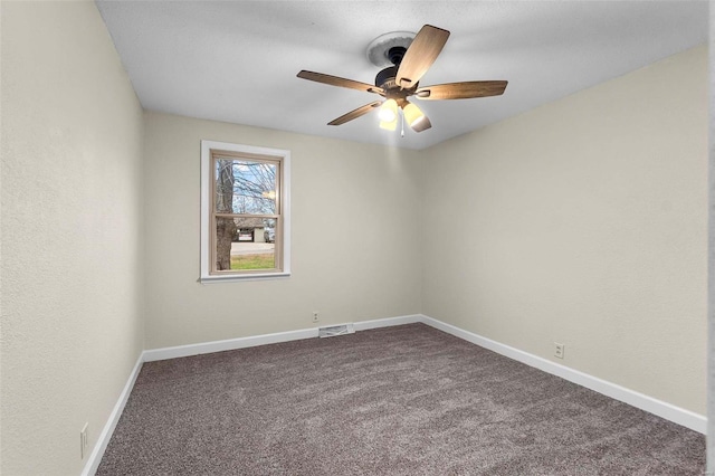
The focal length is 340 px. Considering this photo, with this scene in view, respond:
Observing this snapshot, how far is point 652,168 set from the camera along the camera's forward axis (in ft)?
7.93

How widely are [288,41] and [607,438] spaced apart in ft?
10.5

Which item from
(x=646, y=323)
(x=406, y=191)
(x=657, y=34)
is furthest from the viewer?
(x=406, y=191)

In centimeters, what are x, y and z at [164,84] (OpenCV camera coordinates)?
(-157, -125, 278)

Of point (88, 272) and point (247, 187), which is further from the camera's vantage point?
point (247, 187)

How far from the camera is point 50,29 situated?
129 centimetres

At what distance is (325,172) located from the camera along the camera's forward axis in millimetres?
4266

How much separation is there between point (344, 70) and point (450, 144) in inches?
87.7

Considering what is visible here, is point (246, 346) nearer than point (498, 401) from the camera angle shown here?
No

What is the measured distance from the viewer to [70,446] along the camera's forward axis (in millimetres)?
1500

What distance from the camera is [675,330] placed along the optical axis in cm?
232

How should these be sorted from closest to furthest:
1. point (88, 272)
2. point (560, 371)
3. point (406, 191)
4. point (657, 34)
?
point (88, 272) < point (657, 34) < point (560, 371) < point (406, 191)

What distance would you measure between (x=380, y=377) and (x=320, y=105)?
8.37 ft

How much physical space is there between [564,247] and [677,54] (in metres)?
1.53

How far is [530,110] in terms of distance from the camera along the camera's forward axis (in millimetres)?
3287

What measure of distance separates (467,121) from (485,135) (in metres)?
0.32

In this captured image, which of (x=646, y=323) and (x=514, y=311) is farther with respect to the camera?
(x=514, y=311)

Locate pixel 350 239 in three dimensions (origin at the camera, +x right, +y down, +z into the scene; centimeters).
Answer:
(-9, 2, 444)

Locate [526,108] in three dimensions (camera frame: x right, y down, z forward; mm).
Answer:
(1624, -1238, 3271)

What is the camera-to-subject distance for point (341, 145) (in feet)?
14.3

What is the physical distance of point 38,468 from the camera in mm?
1189

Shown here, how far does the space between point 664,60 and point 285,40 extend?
101 inches

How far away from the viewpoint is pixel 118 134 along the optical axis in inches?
92.3
